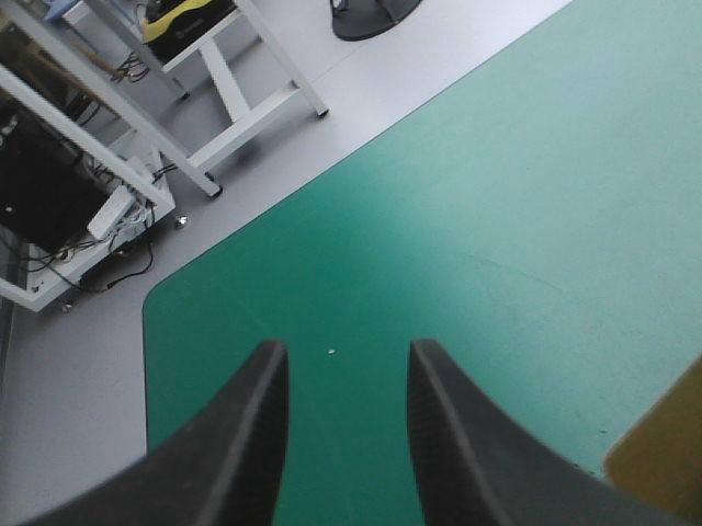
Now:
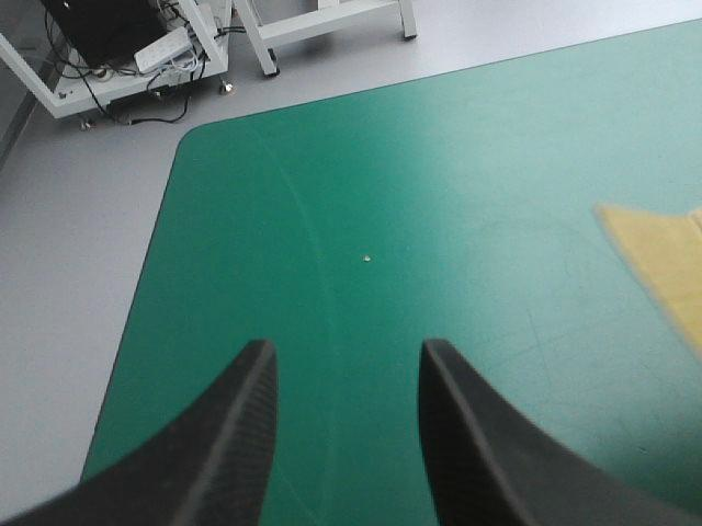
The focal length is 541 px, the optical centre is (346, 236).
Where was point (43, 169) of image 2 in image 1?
[39, 365]
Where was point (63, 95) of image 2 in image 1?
[35, 289]
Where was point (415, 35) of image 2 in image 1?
[327, 110]
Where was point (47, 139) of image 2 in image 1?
[34, 335]
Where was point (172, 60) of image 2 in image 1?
[123, 218]
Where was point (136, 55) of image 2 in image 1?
[89, 226]
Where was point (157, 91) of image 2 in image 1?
[119, 250]
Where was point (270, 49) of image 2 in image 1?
[206, 173]
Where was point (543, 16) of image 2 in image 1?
[430, 51]
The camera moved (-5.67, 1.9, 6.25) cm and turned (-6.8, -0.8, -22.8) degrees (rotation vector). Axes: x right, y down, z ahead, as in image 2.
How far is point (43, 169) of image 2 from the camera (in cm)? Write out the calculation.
Match in image 1: (39, 365)
Lens distortion: small
Without the rotation = (39, 365) rotated by (6.8, 0.8, 22.8) degrees = (38, 175)
Parallax in y = 175 - 169 = 6 px, too small to triangulate
Depth by eye ≈ 252.7 cm
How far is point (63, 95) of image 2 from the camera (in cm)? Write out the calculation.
Match in image 1: (35, 289)
Lens distortion: small
Without the rotation = (35, 289) rotated by (6.8, 0.8, 22.8) degrees = (58, 103)
Parallax in y = 103 - 95 = 8 px, too small to triangulate
Depth by eye ≈ 259.9 cm
